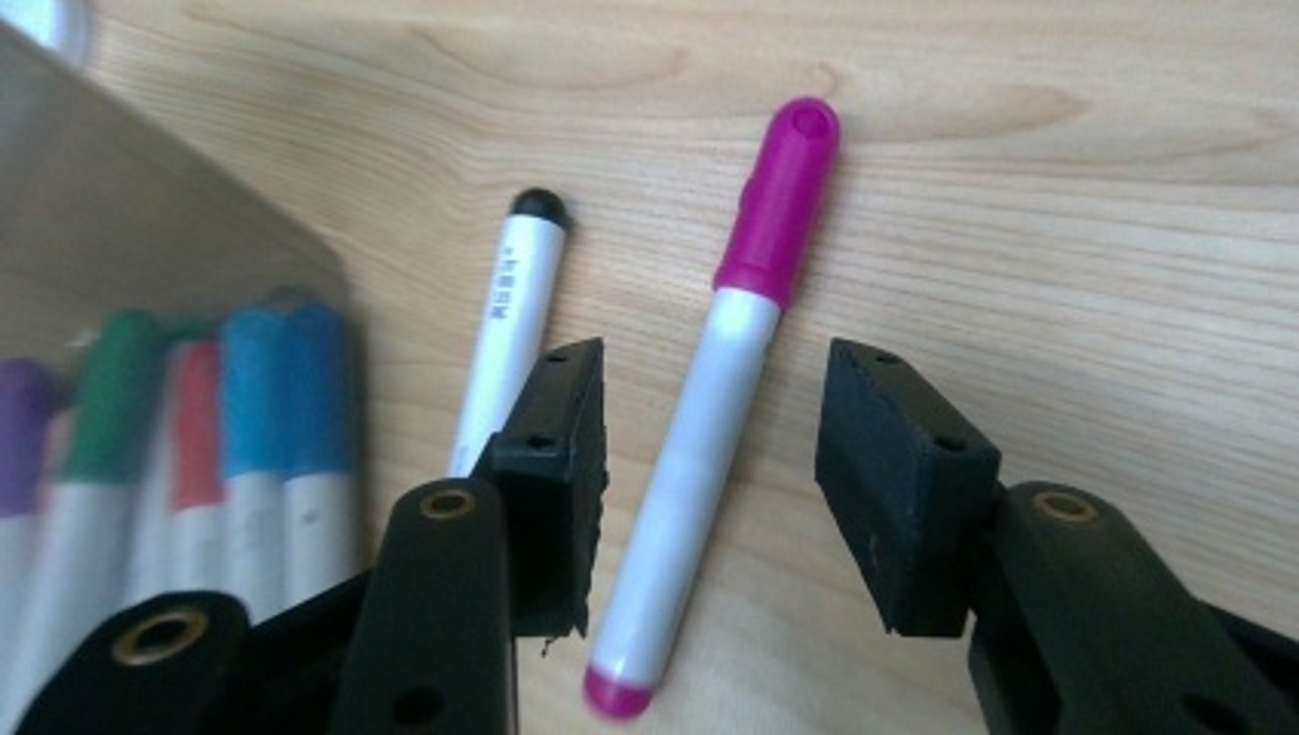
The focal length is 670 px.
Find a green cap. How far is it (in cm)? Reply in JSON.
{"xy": [121, 387], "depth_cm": 17.4}
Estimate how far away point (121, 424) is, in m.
0.17
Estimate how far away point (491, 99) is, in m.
0.19
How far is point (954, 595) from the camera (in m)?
0.08
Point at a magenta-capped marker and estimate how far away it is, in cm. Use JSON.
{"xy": [801, 145], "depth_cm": 14.2}
